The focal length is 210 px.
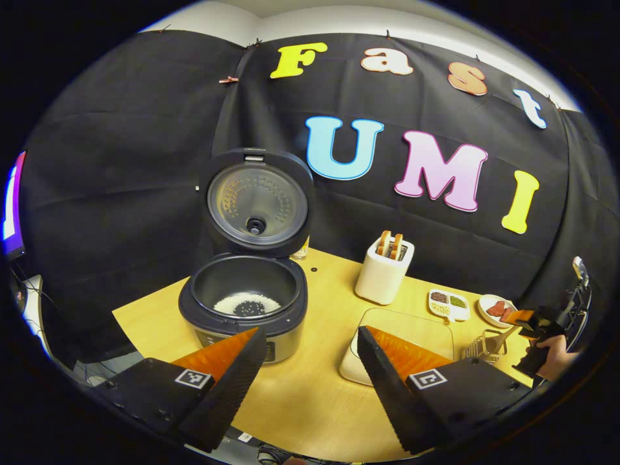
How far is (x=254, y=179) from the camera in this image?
359mm

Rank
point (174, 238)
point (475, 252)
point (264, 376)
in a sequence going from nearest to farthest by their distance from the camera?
point (264, 376) < point (475, 252) < point (174, 238)

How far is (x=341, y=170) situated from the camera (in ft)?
2.617

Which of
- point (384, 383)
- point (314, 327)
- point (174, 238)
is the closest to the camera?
point (384, 383)

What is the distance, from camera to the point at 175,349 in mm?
291

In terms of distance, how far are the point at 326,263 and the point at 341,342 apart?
1.303 ft

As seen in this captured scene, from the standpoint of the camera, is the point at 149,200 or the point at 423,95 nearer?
the point at 423,95

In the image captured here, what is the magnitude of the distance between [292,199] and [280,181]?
0.161ft

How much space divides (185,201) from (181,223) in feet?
0.414

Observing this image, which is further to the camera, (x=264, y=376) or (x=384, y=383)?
(x=264, y=376)

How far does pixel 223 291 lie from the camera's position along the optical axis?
1.389 ft

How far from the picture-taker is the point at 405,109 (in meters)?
0.627

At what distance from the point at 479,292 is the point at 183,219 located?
1.462 m

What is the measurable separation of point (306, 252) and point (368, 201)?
0.334 meters

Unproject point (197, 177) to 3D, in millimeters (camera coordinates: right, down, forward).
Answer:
(-556, -312, 879)

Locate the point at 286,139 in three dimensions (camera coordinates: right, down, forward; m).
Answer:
(-0.108, -0.479, 0.850)

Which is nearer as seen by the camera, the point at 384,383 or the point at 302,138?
the point at 384,383

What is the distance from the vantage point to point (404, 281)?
699 millimetres

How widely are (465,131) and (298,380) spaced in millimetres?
1043

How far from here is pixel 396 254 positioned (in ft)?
1.747

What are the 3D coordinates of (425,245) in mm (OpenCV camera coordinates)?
(466, 59, 741)

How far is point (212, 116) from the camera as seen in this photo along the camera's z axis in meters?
0.816

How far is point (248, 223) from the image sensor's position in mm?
419
